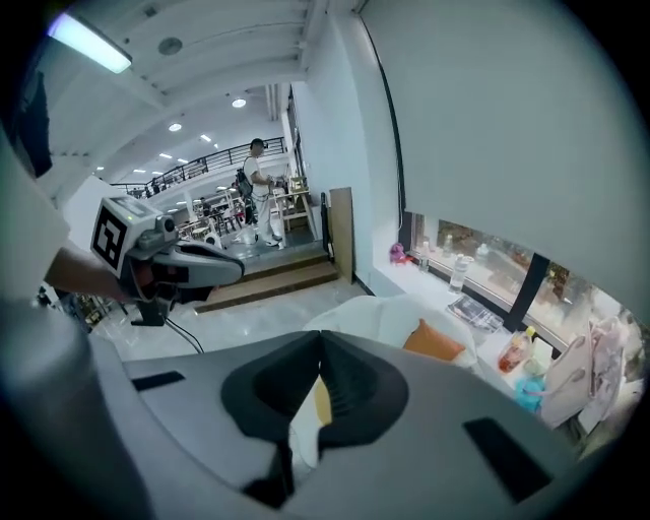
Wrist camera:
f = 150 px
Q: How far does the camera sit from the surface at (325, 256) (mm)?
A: From the lens, the surface at (325, 256) is about 2098 mm away.
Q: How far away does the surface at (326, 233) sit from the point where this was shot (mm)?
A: In camera coordinates, the surface at (326, 233) has a depth of 2219 mm.
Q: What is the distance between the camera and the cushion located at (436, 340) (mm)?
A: From where the picture was taken, the cushion located at (436, 340) is about 417 mm away.
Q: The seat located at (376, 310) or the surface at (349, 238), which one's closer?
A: Looking at the surface at (349, 238) and the seat located at (376, 310), the camera sits closer to the seat located at (376, 310).
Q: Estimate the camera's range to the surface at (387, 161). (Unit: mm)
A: The estimated depth of the surface at (387, 161) from the camera is 926 mm.
